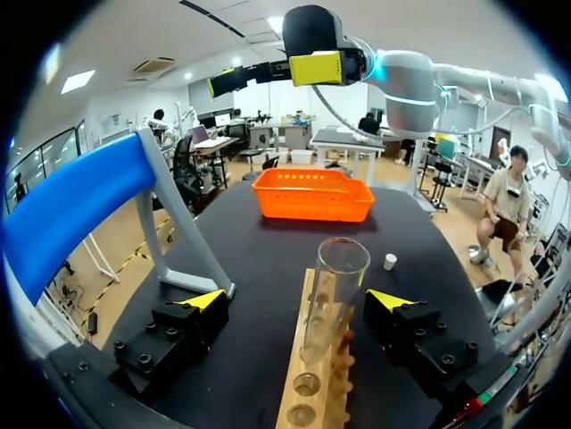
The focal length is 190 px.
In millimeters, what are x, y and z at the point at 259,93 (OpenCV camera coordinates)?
(-972, -3565, 4237)

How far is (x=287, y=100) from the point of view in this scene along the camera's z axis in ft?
13.984

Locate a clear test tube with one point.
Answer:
[335, 286]

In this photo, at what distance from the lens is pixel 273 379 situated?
174 mm

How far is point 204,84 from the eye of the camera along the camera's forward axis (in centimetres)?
416.5

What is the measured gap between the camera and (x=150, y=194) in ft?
0.674

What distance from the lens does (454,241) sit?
152.4 centimetres

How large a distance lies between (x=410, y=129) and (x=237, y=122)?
4459mm

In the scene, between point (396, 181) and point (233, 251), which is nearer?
point (233, 251)

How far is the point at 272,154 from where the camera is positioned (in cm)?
343.9

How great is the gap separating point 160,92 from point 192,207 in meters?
4.407

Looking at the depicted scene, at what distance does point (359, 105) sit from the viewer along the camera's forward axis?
162.97 inches

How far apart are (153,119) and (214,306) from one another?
2.844 m

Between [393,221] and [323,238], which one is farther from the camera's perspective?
[393,221]

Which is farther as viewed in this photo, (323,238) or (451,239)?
(451,239)

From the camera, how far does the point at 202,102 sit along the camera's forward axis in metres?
4.507

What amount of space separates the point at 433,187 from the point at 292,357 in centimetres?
378.5

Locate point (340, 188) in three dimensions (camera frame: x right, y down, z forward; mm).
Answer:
(136, -106, 548)
